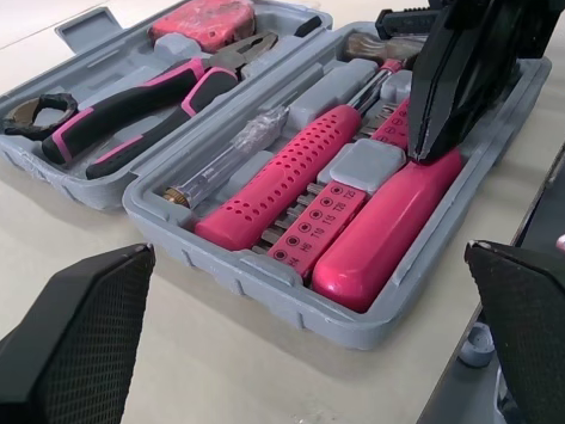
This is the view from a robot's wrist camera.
Prompt: If you measured from the camera, would the tool case at (253, 274) or the spot at (128, 97) be closer?
Response: tool case at (253, 274)

Prompt: How far into the scene is the spot at (283, 92), counting from the camera? In cm, please. A rough figure will do. Leave out the unit.
Response: 24

Prompt: How far from the camera would you say the spot at (50, 252) is? In cm, please. A rough figure will do. Leave out the unit.
Response: 19

